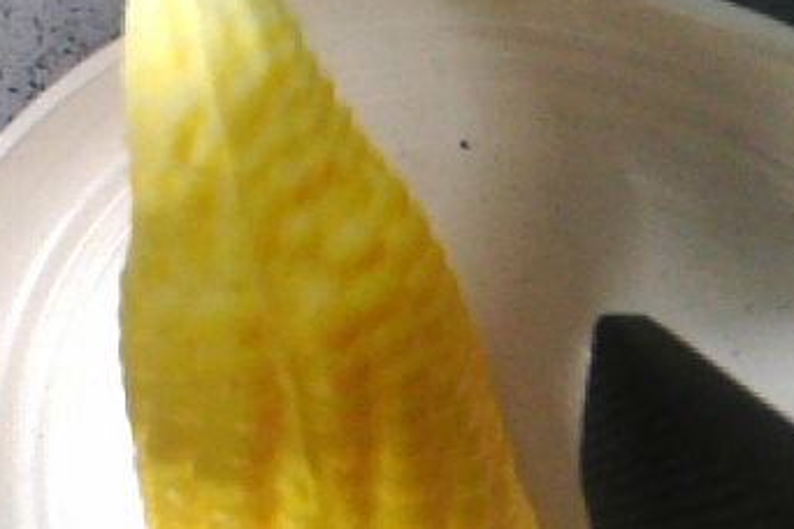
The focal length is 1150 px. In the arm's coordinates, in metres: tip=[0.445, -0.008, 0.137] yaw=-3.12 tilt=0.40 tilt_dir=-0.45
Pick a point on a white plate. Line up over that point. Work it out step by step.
White plate: pixel (681, 117)
Going straight down, the gripper lands at: (308, 374)
Gap right in the picture ≈ 0.037 m
Gap up in the picture ≈ 0.023 m
Picture right, in the arm's axes = (cos(yaw), sin(yaw)) = (cos(-3.12), sin(-3.12)) = (-1.000, -0.022)
Picture up, in the arm's axes = (-sin(yaw), cos(yaw)) = (0.022, -1.000)
Move = gap right · picture right + gap up · picture up = 0.037 · (-1.000, -0.022) + 0.023 · (0.022, -1.000) = (-0.036, -0.024) m
Target = tip + move = (0.445, -0.008) + (-0.036, -0.024) = (0.409, -0.032) m
Distance to move = √((-0.036)² + (-0.024)²) = 0.043 m
Lined up to begin with (within 0.02 m)? 0.043 ≥ 0.02, so no
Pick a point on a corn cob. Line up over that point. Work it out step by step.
Corn cob: pixel (309, 418)
Going straight down, the gripper lands at: (308, 374)
Gap right in the picture ≈ 0.000 m
Gap up in the picture ≈ -0.005 m
Picture right, in the arm's axes = (cos(yaw), sin(yaw)) = (cos(-3.12), sin(-3.12)) = (-1.000, -0.022)
Picture up, in the arm's axes = (-sin(yaw), cos(yaw)) = (0.022, -1.000)
Move = gap right · picture right + gap up · picture up = 0.000 · (-1.000, -0.022) + (-0.005) · (0.022, -1.000) = (0.000, 0.005) m
Target = tip + move = (0.445, -0.008) + (0.000, 0.005) = (0.445, -0.003) m
Distance to move = √(0.000² + 0.005²) = 0.005 m
Lined up to begin with (within 0.02 m)? 0.005 < 0.02, so yes
